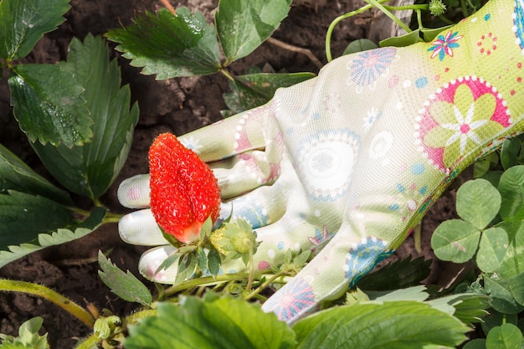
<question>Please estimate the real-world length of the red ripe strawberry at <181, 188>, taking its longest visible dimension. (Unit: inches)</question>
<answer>2.3 inches.</answer>
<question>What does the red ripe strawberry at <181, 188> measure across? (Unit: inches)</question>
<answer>1.4 inches.</answer>
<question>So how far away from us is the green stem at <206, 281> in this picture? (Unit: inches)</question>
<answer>19.1 inches.</answer>
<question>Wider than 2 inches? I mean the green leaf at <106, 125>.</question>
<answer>Yes.</answer>
